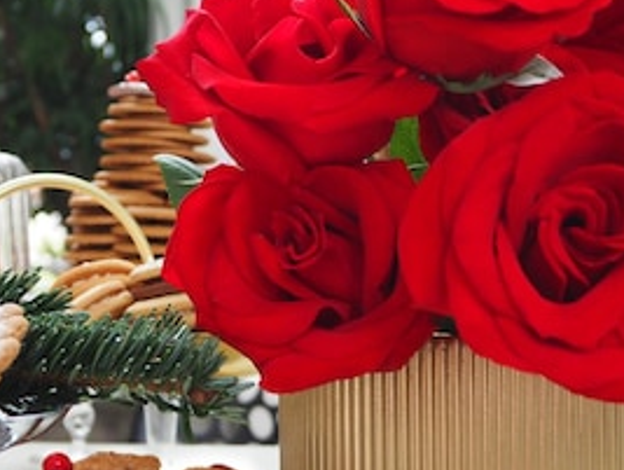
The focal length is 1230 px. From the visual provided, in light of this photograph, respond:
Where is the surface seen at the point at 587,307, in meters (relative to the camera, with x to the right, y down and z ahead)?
(0.08, 0.02, 0.37)

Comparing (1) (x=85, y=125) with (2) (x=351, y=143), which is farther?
(1) (x=85, y=125)

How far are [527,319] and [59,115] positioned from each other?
3.51 metres

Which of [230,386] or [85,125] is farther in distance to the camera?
[85,125]

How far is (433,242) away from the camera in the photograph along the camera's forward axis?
1.30 feet

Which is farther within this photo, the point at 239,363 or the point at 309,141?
the point at 239,363

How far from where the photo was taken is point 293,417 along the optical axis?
1.62 ft

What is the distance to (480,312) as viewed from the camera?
1.25 feet

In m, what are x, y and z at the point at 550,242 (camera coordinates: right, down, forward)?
(0.07, 0.00, 0.38)

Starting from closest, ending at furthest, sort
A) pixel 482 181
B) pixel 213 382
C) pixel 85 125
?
pixel 482 181 → pixel 213 382 → pixel 85 125

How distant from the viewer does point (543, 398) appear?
1.45 feet

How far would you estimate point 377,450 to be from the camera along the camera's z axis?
1.50ft

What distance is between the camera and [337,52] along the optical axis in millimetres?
425

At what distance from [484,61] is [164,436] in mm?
946

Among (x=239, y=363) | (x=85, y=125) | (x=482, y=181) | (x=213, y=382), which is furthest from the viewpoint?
(x=85, y=125)

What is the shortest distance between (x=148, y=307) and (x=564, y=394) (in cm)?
33

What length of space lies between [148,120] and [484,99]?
0.77 metres

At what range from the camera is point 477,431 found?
44cm

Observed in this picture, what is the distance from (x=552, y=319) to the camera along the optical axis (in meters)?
0.37

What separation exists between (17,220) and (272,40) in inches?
35.4

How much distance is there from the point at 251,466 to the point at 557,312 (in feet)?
2.63

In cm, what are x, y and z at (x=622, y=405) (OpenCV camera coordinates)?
(11, 6, 45)

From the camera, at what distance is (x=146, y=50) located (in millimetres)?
3752
